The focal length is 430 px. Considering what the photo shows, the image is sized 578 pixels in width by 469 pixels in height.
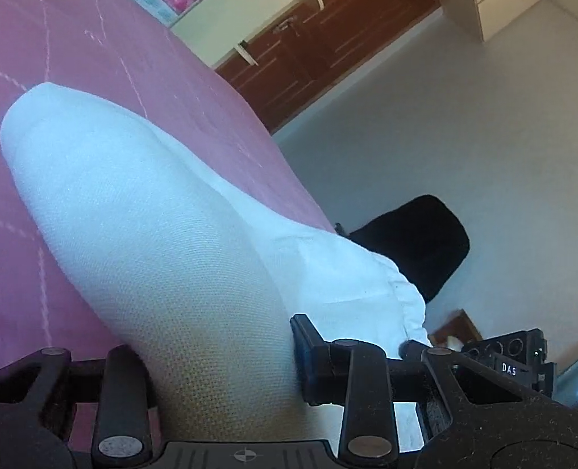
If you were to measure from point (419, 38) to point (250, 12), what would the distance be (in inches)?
70.24

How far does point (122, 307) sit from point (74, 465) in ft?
0.201

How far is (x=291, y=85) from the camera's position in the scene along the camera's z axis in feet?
9.631

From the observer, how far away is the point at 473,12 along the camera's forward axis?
2538 millimetres

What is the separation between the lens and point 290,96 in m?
3.026

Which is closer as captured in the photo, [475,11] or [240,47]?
[240,47]

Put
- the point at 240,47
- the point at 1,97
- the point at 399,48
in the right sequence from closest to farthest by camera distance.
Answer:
1. the point at 1,97
2. the point at 240,47
3. the point at 399,48

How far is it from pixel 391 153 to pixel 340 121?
49.8cm

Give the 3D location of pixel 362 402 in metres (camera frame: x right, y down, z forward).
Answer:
(0.015, 0.034, 0.080)

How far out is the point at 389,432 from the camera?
0.227ft

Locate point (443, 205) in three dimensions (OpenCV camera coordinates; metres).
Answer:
(0.944, -0.168, 2.471)

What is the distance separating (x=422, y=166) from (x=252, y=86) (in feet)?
4.195

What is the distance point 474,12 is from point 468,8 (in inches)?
2.55

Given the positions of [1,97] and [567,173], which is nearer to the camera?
[1,97]

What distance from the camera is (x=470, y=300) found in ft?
7.724

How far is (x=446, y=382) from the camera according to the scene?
0.084 metres

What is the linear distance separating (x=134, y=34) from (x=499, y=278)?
2305 mm

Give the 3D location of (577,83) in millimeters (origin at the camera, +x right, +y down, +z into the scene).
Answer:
(2085, -1032, 2364)

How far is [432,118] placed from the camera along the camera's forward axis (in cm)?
280.5

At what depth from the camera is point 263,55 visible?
260.3cm

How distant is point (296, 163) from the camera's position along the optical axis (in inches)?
124.76

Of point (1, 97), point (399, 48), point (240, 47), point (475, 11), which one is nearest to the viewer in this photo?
point (1, 97)
